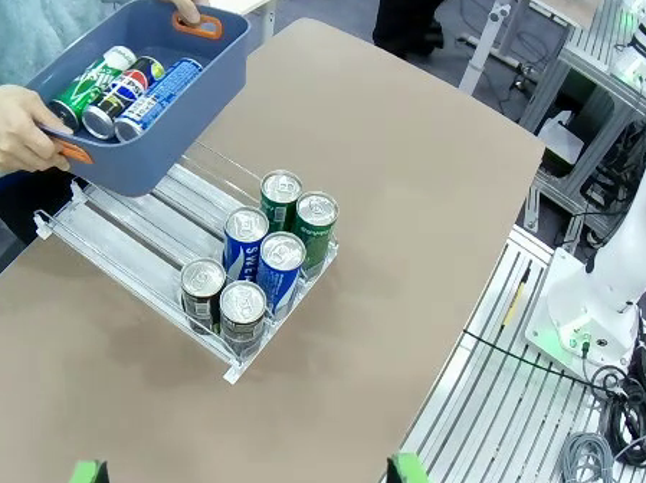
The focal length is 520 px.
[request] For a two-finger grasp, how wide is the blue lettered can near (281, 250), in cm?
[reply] ~4.9 centimetres
